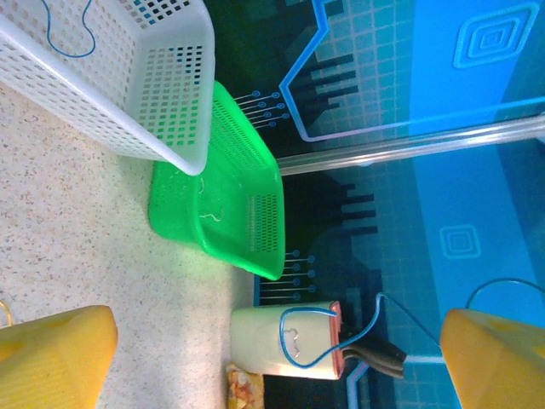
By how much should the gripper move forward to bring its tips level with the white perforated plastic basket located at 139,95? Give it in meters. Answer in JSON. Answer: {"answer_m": 0.389}
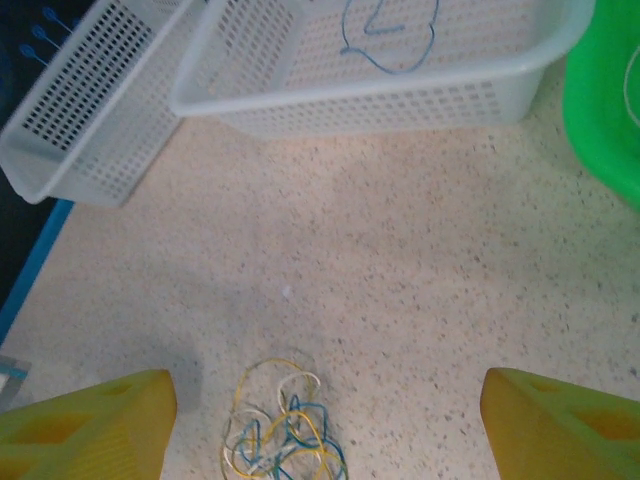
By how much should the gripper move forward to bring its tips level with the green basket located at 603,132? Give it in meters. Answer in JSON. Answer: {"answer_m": 0.127}
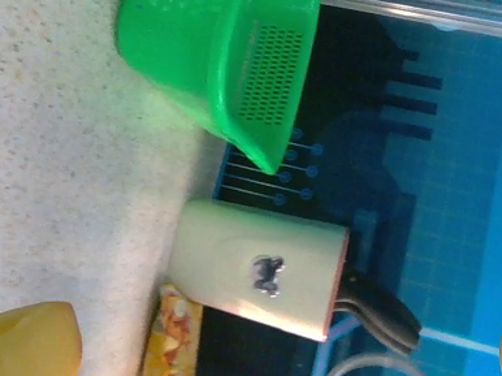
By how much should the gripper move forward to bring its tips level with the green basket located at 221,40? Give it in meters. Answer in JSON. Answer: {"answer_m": 0.242}
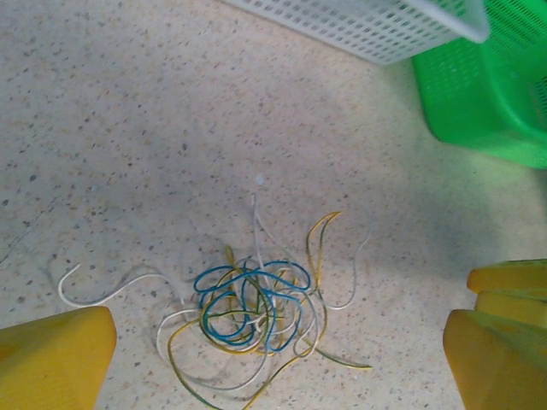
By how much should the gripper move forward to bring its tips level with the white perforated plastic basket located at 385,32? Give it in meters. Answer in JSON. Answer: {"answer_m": 0.295}
